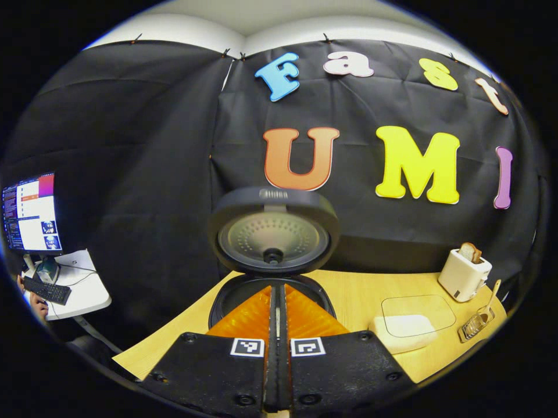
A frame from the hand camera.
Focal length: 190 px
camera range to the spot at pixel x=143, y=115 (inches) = 21
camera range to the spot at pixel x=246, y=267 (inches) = 12
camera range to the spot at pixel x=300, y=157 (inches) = 26
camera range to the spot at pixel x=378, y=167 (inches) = 21
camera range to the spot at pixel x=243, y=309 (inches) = 4
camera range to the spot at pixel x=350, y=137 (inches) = 23
